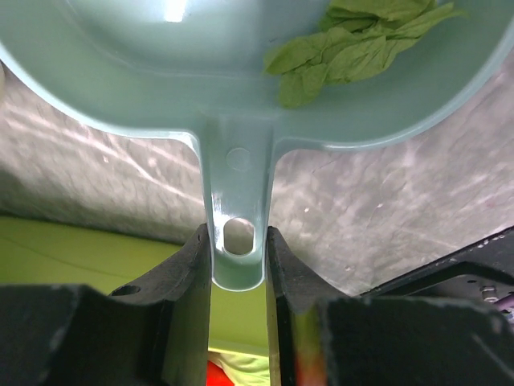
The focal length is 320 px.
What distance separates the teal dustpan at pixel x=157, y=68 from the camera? 4.8 in
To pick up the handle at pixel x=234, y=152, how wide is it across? 1.0 in
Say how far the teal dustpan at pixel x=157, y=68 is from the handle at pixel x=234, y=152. 1.9 in
